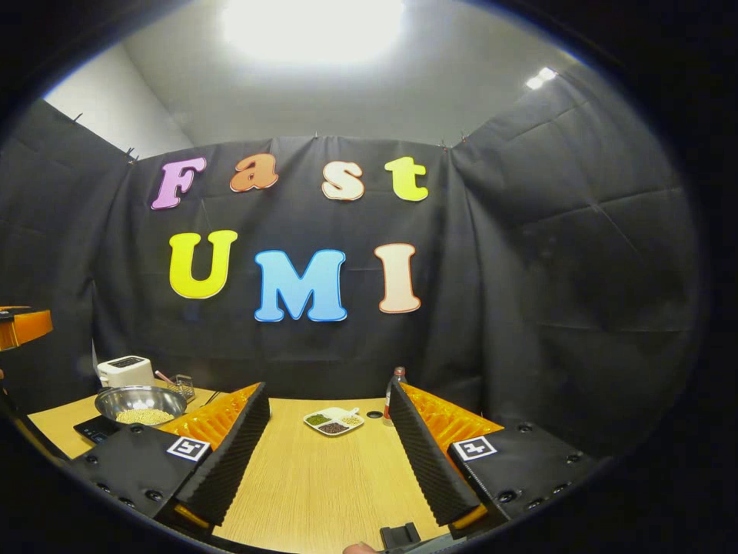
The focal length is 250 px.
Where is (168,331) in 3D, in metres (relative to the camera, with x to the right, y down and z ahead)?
(-0.832, 0.261, 0.757)

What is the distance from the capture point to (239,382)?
81.2 centimetres

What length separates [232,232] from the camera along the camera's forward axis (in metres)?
0.90

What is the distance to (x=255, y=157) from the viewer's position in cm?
97.4

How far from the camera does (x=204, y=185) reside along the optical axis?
2.969 feet

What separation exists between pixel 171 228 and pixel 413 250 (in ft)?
3.55

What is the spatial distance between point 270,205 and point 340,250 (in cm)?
38.0

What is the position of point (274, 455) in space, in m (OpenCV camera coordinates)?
(-0.213, 0.513, 0.428)

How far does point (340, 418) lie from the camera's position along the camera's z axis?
2.137 feet

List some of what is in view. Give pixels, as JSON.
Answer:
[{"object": "pale wood-grain table", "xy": [314, 485]}]

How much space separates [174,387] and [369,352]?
75.8 cm

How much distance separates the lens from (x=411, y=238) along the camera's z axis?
40.04 inches

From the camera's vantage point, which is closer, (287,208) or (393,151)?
(287,208)

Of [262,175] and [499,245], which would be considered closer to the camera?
[499,245]

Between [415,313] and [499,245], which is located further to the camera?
[415,313]

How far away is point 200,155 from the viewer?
931mm

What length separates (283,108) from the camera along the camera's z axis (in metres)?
1.56

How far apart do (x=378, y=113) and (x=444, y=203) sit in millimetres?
1378
